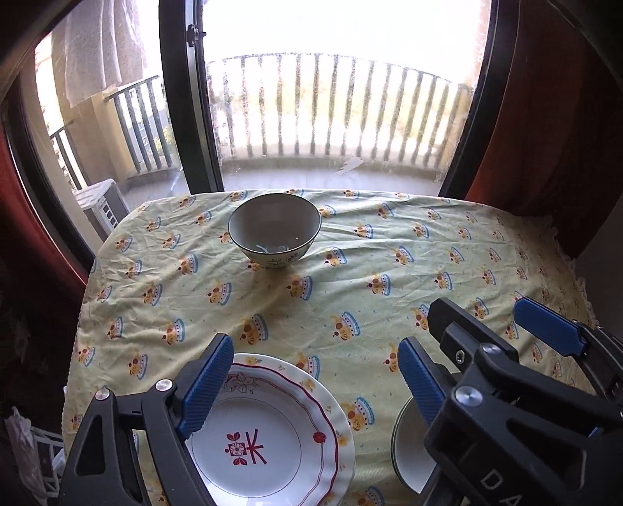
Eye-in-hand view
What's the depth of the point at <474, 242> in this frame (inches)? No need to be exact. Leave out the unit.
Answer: 16
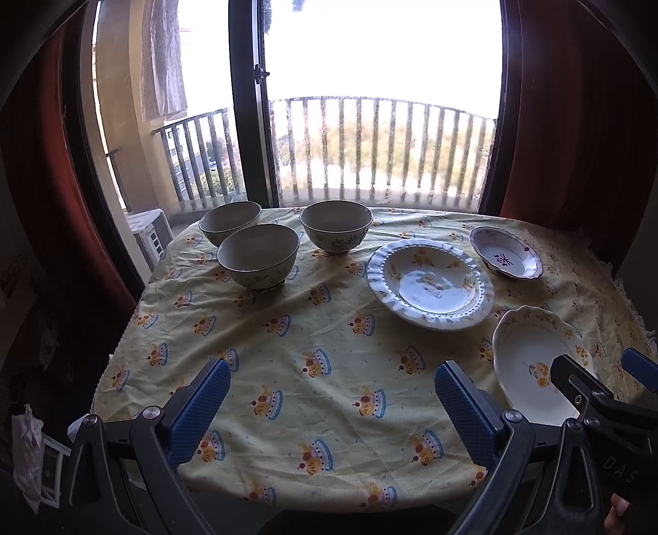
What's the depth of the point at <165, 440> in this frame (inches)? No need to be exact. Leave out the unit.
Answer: 2
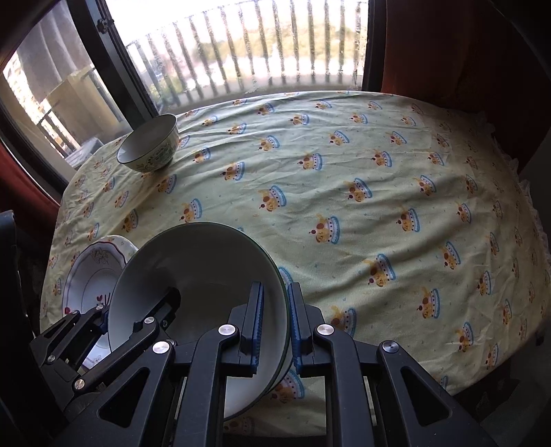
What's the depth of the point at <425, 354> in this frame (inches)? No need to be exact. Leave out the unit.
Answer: 7
